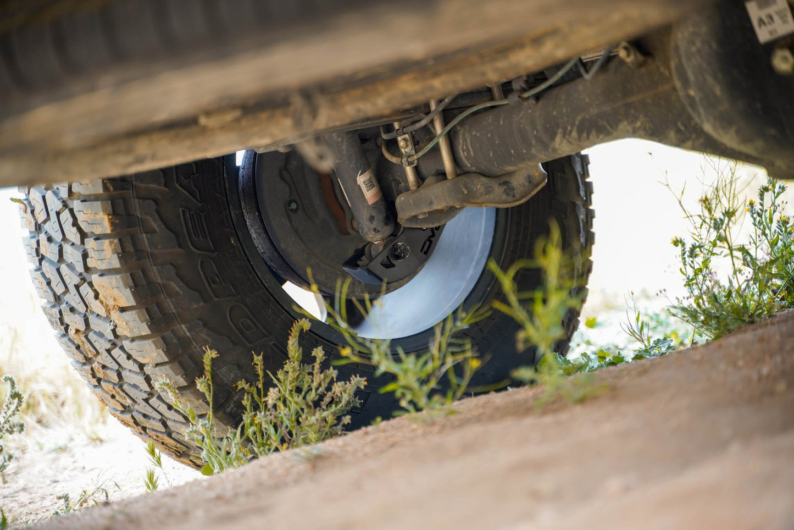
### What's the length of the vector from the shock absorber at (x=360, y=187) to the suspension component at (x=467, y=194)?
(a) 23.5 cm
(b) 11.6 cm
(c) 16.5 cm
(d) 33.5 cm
(c) 16.5 cm

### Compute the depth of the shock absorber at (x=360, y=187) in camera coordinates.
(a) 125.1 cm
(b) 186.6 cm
(a) 125.1 cm

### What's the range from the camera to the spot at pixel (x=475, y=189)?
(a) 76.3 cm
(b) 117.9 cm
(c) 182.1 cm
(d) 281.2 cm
(b) 117.9 cm

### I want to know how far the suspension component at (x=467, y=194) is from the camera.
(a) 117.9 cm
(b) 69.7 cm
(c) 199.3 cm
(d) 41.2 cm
(a) 117.9 cm

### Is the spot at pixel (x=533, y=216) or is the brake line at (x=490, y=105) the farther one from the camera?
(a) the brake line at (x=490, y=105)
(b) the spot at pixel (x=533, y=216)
(b) the spot at pixel (x=533, y=216)

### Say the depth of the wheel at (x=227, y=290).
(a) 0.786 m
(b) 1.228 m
(b) 1.228 m

